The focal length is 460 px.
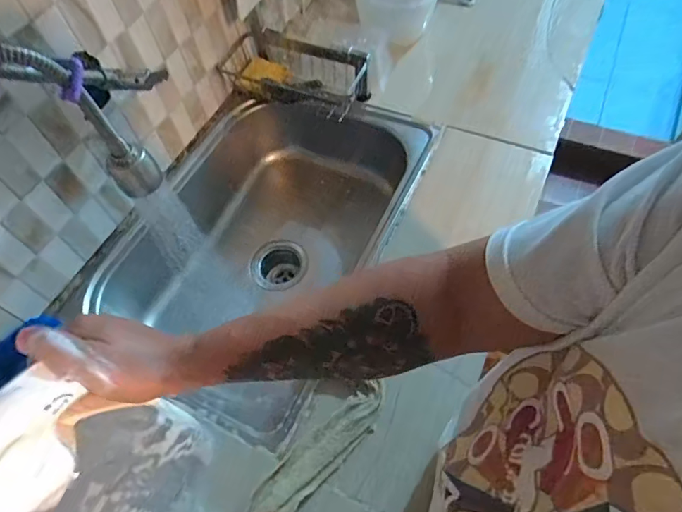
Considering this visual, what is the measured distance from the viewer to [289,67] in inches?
35.35

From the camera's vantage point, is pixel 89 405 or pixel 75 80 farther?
pixel 75 80

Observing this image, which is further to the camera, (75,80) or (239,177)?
(239,177)

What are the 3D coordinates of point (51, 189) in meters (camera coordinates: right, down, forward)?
(-0.379, -0.087, 0.601)

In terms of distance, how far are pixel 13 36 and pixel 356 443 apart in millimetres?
594

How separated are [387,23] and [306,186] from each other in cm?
35.6

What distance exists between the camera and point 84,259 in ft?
2.23

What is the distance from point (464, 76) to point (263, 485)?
932 mm

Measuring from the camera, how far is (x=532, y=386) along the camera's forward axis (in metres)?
0.37

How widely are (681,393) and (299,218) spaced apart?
32.72 inches

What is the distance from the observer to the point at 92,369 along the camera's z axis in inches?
12.69

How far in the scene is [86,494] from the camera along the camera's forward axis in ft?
1.17

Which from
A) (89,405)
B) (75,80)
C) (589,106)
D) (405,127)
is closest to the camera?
(89,405)

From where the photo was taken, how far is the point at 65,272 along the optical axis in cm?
65.7

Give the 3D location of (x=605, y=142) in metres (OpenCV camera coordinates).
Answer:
(0.749, -0.321, 1.317)

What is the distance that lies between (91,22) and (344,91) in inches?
17.78

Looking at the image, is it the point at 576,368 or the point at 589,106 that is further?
the point at 589,106

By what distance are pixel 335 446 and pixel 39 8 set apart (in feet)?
1.96

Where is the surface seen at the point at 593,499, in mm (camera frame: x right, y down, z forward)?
(142, 137, 262)

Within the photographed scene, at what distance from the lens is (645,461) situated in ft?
0.74

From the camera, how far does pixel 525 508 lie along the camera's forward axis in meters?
0.31

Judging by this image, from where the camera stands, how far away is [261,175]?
959mm

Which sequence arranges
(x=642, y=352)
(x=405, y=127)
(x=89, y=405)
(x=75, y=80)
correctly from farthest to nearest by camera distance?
1. (x=405, y=127)
2. (x=75, y=80)
3. (x=89, y=405)
4. (x=642, y=352)
